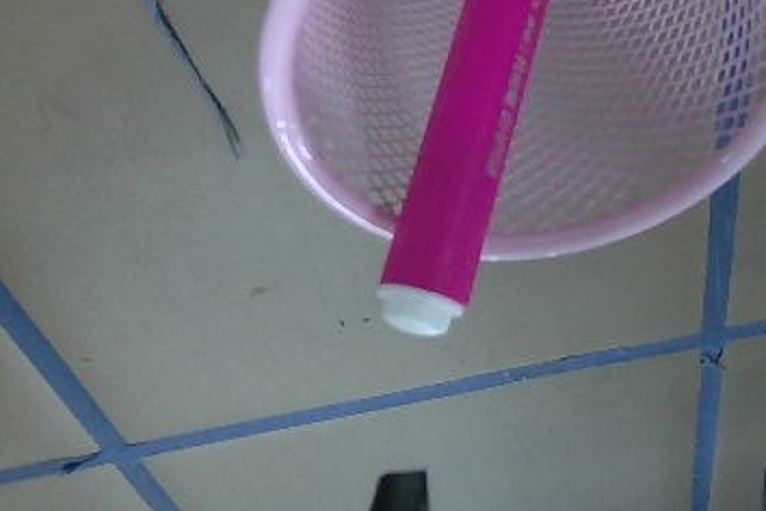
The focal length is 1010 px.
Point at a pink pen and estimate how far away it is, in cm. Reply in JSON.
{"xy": [453, 193], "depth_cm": 16.5}
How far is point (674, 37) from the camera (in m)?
0.20
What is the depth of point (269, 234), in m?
0.32
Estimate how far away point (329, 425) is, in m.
0.41
